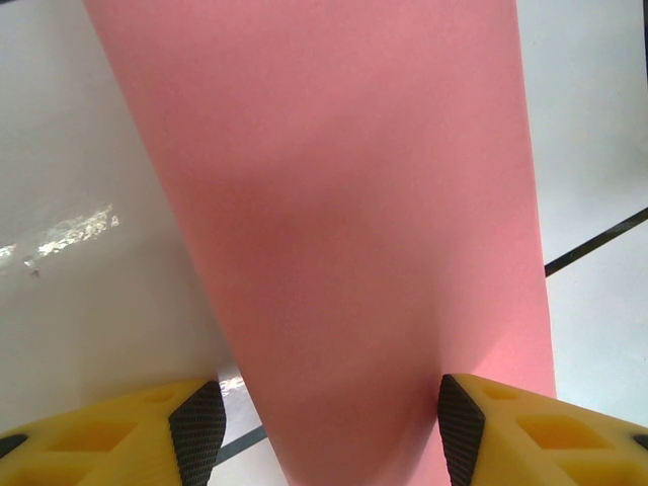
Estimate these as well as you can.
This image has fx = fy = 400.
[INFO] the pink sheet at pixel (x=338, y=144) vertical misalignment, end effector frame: 5.4 centimetres up.
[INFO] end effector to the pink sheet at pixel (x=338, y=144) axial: 1.4 centimetres.
